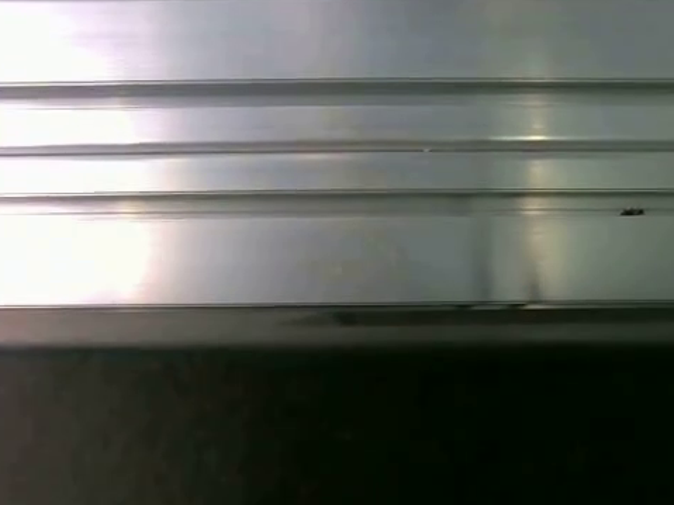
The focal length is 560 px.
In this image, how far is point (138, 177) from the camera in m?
0.208

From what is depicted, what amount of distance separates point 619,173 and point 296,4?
133mm

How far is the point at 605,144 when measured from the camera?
0.207 metres

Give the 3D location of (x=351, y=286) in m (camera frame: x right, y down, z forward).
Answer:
(0.005, 0.013, 0.214)

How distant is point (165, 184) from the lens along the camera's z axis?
0.682ft

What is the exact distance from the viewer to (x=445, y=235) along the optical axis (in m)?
0.213

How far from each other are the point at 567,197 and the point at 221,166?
0.427ft

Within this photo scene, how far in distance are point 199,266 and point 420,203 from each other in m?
0.087

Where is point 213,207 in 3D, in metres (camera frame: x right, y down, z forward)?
(-0.047, -0.017, 0.214)

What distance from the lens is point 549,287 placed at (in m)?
0.213

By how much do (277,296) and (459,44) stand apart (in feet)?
0.373

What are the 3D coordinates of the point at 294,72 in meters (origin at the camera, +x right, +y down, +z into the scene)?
(-0.015, -0.065, 0.205)

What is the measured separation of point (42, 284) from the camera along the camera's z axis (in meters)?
0.213

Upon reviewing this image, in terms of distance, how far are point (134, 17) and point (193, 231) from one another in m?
0.079

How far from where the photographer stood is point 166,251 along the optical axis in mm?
213

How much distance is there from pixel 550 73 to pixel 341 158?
0.268ft

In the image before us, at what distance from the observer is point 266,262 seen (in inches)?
8.40

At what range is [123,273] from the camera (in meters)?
0.214
